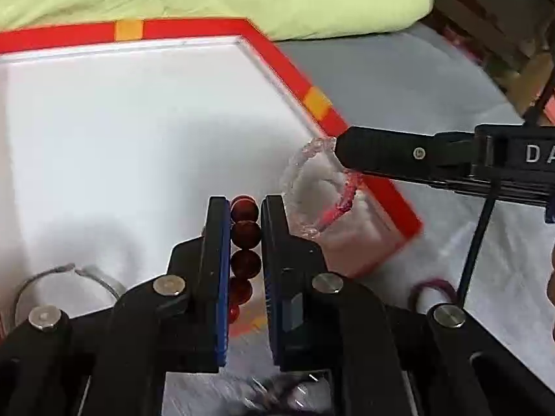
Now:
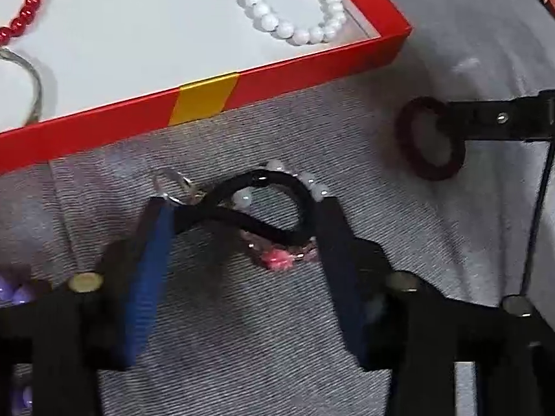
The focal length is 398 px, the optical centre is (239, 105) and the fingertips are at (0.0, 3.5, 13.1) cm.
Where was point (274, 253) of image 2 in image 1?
out of view
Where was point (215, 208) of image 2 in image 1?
[279, 405]
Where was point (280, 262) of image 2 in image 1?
out of view
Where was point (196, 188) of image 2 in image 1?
[264, 388]
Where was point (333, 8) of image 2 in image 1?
[357, 205]
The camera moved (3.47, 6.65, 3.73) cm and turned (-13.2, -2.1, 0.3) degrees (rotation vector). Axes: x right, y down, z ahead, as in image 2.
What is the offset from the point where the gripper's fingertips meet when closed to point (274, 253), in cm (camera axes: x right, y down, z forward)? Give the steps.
In image 1: out of view, so can't triangulate
Estimated depth ≈ 14.1 cm
Right of the camera ≈ 1.3 cm
Down from the camera ≈ 5.5 cm
From the fingertips = (right, down, depth) - fingertips = (1.3, 5.5, 14.1) - (0.0, 3.5, 13.1) = (1.3, 2.0, 1.0) cm
Between the fingers? no
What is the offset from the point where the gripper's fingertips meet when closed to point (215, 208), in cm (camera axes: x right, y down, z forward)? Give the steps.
In image 1: (279, 405)
Lens distortion: too large to triangulate
Estimated depth ≈ 14.0 cm
Right of the camera = (x - centre x) · depth / focal length = (215 - 239) · 14.0 / 398 = -0.8 cm
Down from the camera = (y - centre y) · depth / focal length = (208 - 105) · 14.0 / 398 = 3.6 cm
From the fingertips = (right, down, depth) - fingertips = (-0.8, 3.6, 14.0) - (0.0, 3.5, 13.1) = (-0.8, 0.1, 0.9) cm
Between the fingers? maybe
